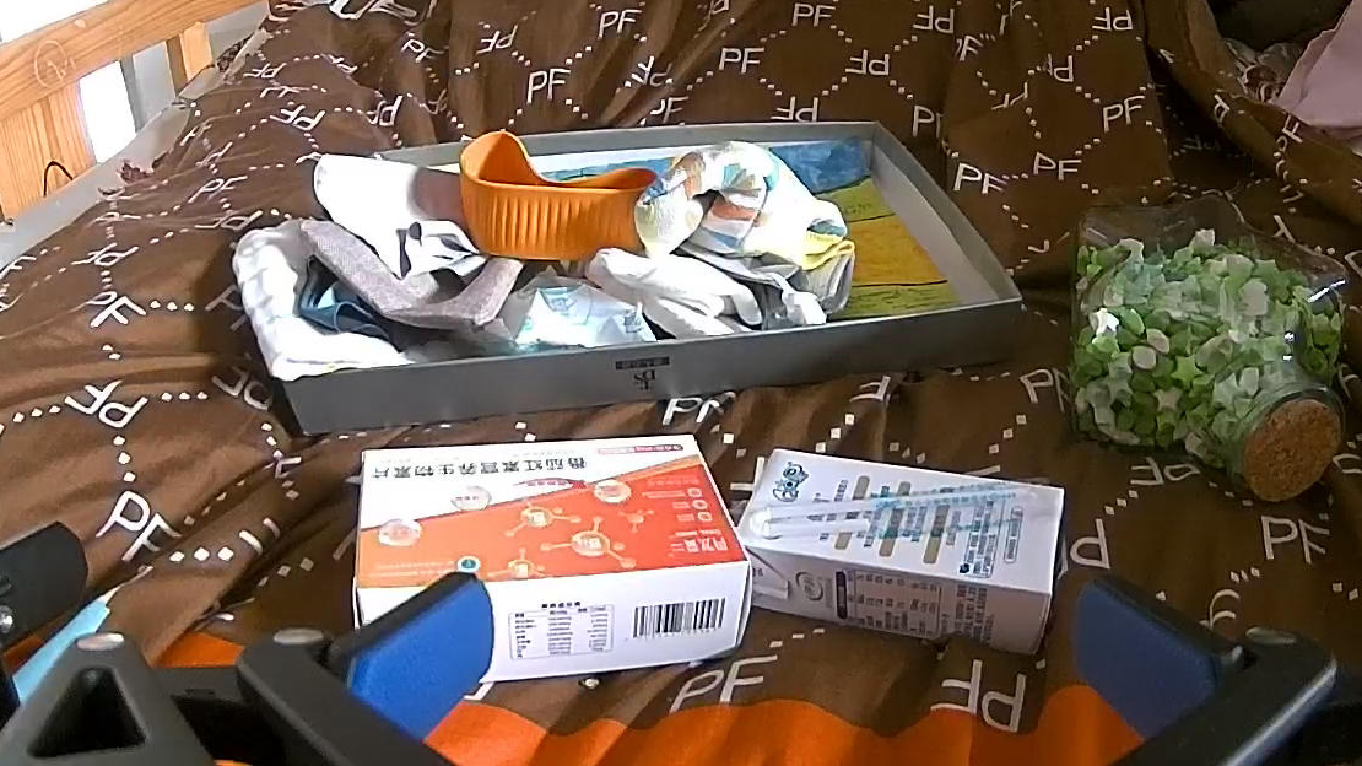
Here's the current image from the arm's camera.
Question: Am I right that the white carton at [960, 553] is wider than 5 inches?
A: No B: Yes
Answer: A: No

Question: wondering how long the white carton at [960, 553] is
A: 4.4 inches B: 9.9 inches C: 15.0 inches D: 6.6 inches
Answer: A: 4.4 inches

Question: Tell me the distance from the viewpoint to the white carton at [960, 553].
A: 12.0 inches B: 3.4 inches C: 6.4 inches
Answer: A: 12.0 inches

